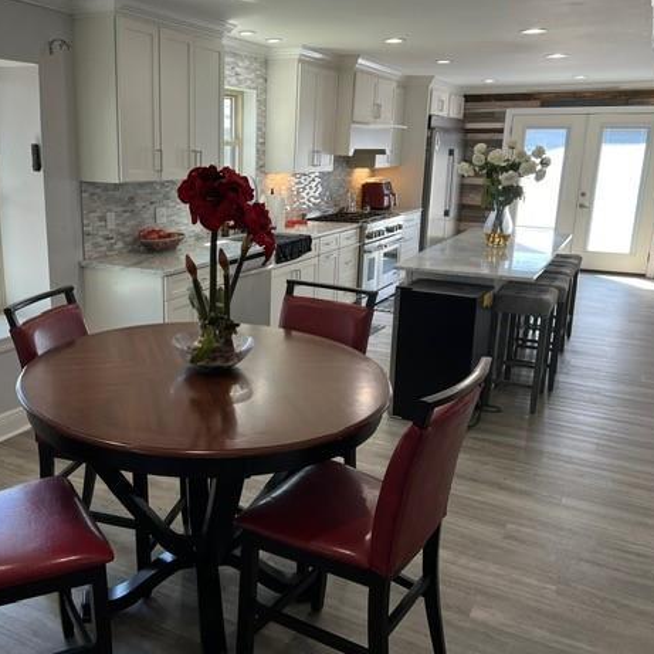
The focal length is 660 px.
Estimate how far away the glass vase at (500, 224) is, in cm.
471.1
